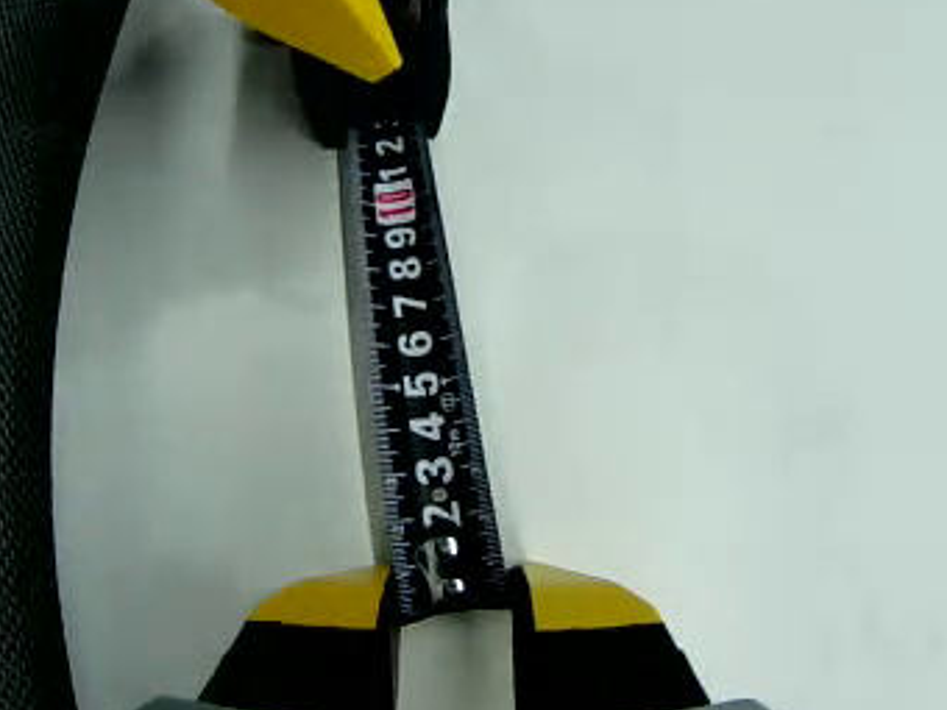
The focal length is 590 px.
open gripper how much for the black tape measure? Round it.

1 inch

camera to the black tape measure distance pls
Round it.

5 inches

